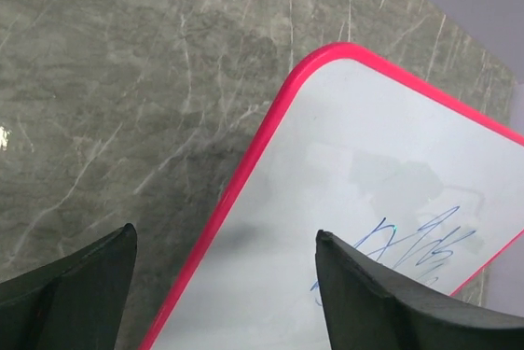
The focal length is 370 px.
How far away along the pointing direction is the board near (428, 186) from the gripper fingertips? Report lengths in inches. Just the number. -> 3.3
Which direction and how far sideways to align the fingertips with the board near (428, 186)? Report lengths in inches. -> 5.3 right
